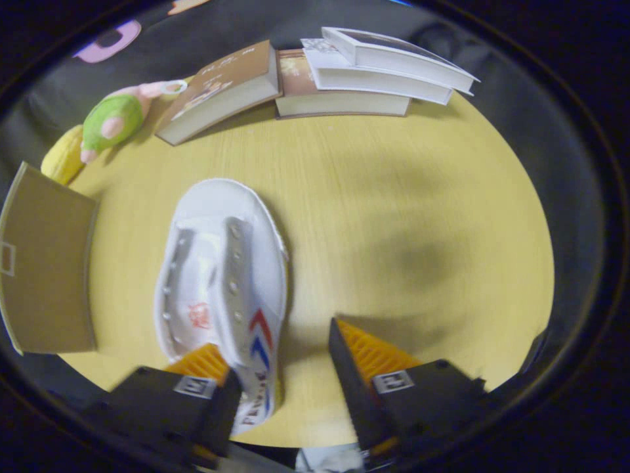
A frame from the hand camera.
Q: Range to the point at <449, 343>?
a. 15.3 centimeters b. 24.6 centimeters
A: a
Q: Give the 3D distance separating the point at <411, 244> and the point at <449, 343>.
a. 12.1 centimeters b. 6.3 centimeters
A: a
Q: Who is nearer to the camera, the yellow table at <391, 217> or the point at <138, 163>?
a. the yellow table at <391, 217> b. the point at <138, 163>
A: a
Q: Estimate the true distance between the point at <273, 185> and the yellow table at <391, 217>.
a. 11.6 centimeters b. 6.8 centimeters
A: a
